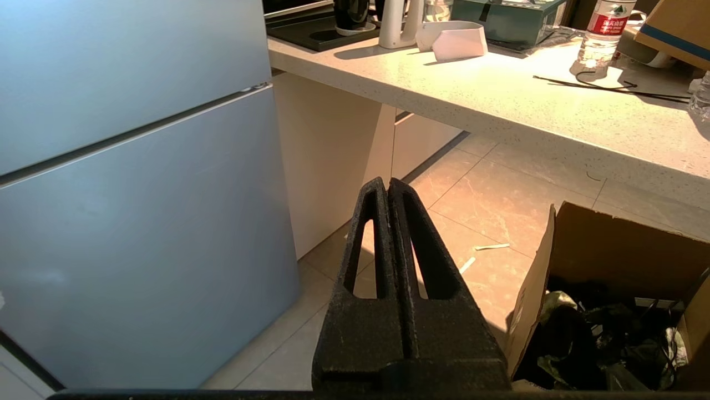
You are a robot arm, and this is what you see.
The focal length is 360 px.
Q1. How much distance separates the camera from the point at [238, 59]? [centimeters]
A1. Somewhere near 69.4 cm.

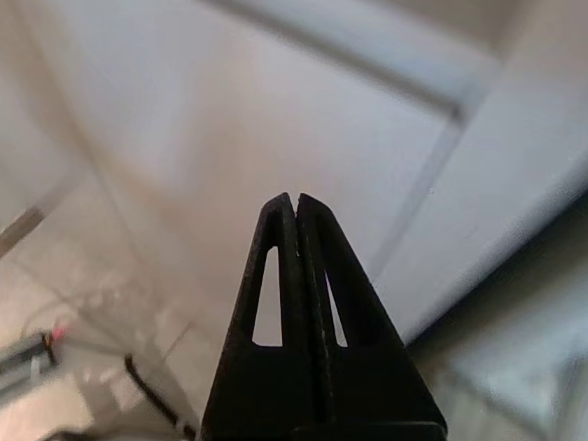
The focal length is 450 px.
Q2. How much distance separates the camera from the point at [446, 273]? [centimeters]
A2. Somewhere near 38.7 cm.

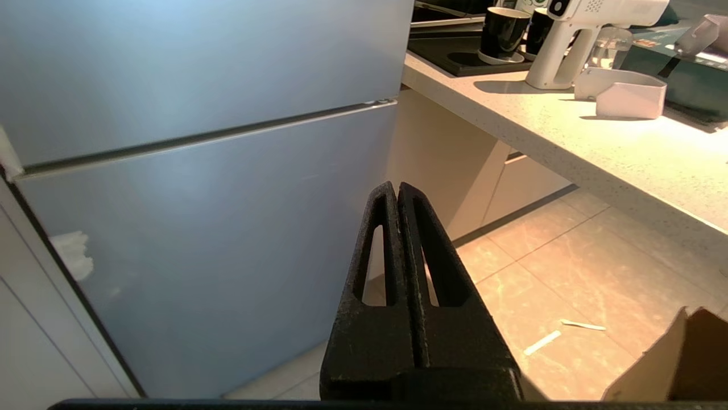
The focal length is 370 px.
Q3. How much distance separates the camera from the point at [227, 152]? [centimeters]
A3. Somewhere near 58.4 cm.

